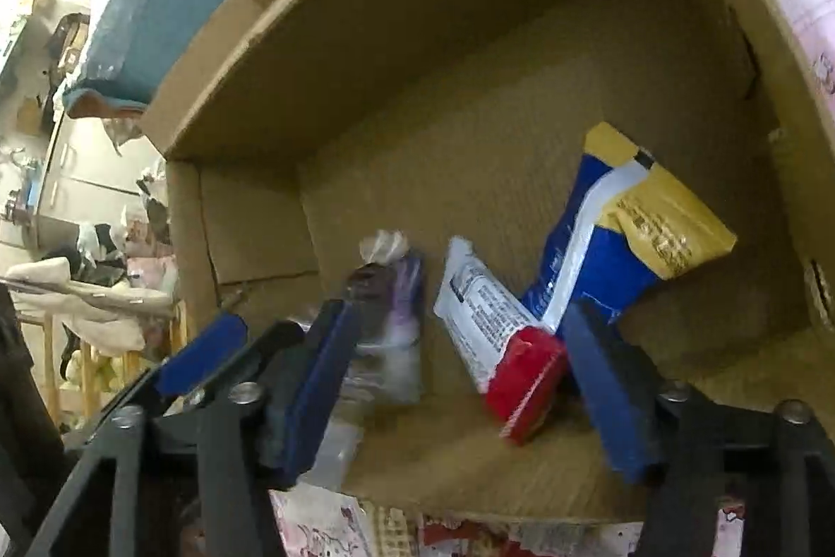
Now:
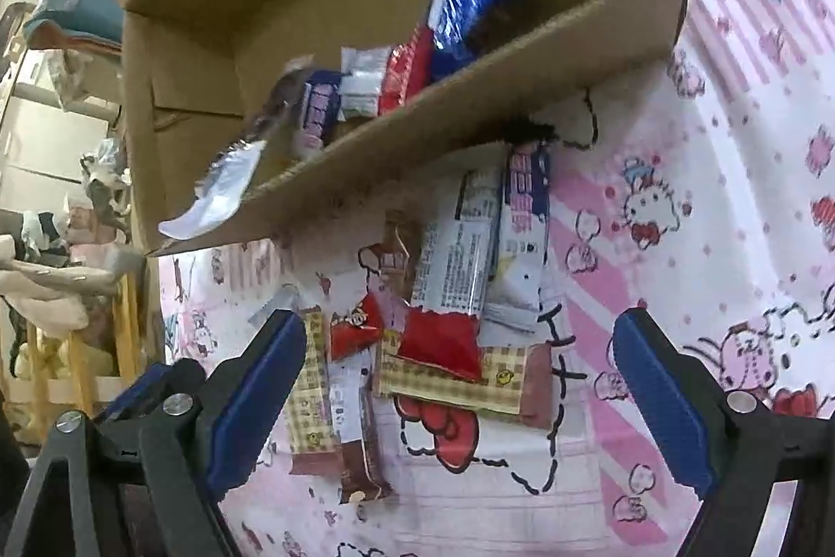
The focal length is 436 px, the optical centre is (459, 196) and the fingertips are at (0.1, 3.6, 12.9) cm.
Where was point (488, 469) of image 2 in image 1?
out of view
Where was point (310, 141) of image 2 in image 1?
[405, 338]
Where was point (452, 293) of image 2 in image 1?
[552, 543]
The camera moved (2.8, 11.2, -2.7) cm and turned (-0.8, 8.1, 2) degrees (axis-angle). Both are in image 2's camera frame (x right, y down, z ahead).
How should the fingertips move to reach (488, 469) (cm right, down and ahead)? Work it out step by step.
In image 1: out of view, so can't triangulate
Depth ~ 17.1 cm
Right of the camera ~ 1.4 cm
Down from the camera ~ 12.5 cm
Offset = (right, down, depth) - fingertips = (1.4, 12.5, 17.1) - (0.1, 3.6, 12.9) = (1.3, 8.9, 4.2) cm
Between the fingers? no
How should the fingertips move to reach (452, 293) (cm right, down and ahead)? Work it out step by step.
In image 1: (552, 543)
Lens distortion: too large to triangulate
Depth ~ 18.1 cm
Right of the camera = (x - centre x) * depth / focal length = (452 - 459) * 18.1 / 436 = -0.3 cm
Down from the camera = (y - centre y) * depth / focal length = (293 - 196) * 18.1 / 436 = 4.0 cm
Offset = (right, down, depth) - fingertips = (-0.3, 4.0, 18.1) - (0.1, 3.6, 12.9) = (-0.4, 0.4, 5.2) cm
Between the fingers? no
